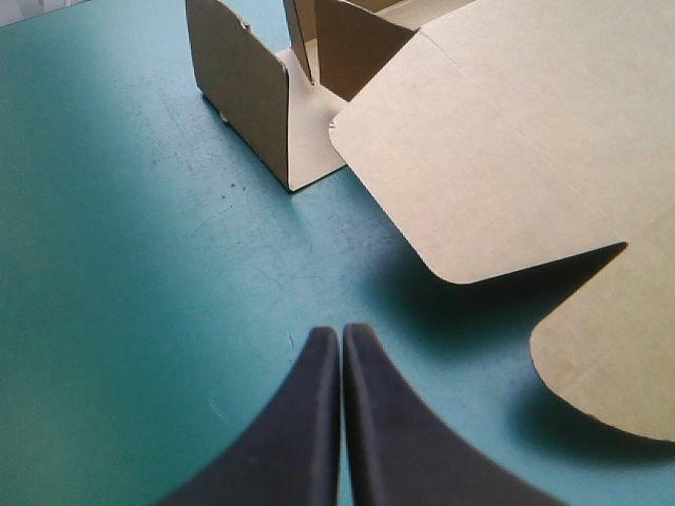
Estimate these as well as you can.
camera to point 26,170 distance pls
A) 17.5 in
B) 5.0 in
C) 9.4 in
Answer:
A
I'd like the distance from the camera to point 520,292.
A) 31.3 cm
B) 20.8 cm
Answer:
A
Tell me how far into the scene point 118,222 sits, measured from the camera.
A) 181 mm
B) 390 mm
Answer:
B
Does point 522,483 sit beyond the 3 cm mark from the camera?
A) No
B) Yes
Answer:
B
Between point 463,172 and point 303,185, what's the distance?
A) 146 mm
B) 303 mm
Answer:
A
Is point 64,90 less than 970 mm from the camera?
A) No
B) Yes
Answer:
B
